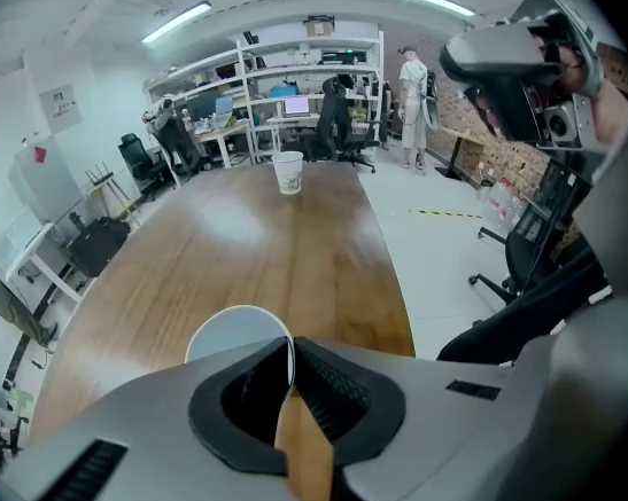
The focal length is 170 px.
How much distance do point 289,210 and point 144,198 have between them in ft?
10.892

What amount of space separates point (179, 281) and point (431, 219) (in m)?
2.044

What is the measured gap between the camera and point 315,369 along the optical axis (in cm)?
8.2

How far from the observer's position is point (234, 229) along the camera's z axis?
319 mm

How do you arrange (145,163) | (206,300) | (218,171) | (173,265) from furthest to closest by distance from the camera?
1. (145,163)
2. (218,171)
3. (173,265)
4. (206,300)

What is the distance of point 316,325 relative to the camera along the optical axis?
198 millimetres

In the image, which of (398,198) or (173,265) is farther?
(398,198)

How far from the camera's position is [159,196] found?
2.100 m

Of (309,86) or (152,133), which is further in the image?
(309,86)

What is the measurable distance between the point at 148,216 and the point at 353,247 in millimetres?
2737

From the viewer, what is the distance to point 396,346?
0.179 meters

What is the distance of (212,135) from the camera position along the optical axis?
1.552m

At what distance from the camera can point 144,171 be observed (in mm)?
1878

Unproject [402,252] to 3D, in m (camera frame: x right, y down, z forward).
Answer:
(0.698, 0.020, 1.318)

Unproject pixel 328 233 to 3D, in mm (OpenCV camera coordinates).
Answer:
(27, -31, 314)

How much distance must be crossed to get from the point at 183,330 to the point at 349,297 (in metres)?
0.224

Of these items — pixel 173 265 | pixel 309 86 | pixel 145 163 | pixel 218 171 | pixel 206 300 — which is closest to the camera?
pixel 206 300

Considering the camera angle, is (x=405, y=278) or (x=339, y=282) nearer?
(x=339, y=282)

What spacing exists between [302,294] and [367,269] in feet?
0.342

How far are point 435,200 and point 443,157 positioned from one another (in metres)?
2.158

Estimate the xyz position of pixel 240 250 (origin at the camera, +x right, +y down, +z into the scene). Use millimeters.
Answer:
(-126, 0, 282)

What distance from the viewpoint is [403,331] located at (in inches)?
7.55

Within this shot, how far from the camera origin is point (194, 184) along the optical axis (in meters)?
0.503
